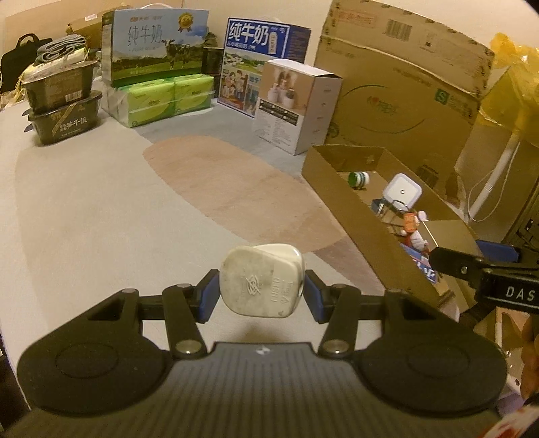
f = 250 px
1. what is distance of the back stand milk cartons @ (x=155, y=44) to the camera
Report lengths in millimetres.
479 millimetres
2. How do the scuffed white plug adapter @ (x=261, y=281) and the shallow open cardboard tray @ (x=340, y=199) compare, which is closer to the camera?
The scuffed white plug adapter
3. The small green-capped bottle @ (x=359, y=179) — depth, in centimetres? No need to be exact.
46 centimetres
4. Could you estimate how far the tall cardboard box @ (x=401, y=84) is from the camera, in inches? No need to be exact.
17 inches
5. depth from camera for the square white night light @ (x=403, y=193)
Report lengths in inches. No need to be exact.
17 inches
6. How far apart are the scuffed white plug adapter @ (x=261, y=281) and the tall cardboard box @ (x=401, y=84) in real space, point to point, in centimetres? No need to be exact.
51 centimetres
